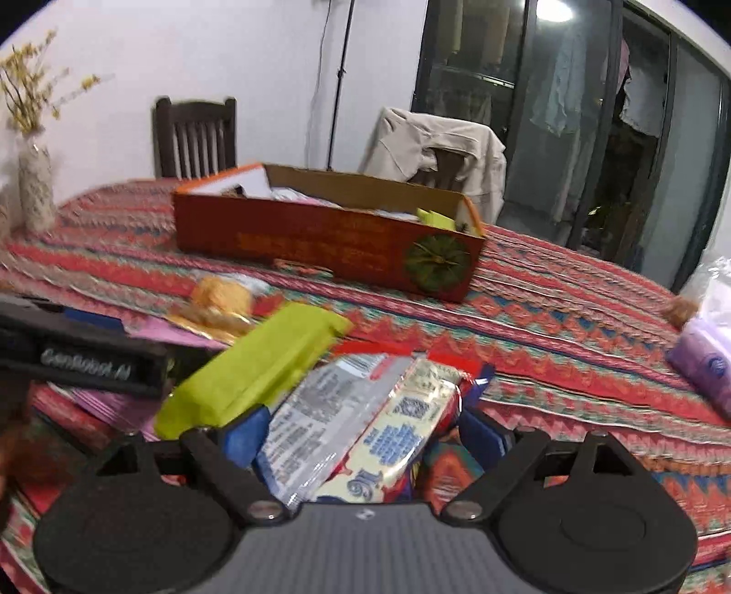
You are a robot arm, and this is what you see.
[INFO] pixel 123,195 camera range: 0.536 metres.
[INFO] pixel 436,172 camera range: 1.143 metres.
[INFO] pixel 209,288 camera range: 0.224 metres.
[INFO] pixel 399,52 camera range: 1.350 metres.
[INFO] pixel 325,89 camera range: 1.409 metres.
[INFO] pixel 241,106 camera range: 1.016 metres.
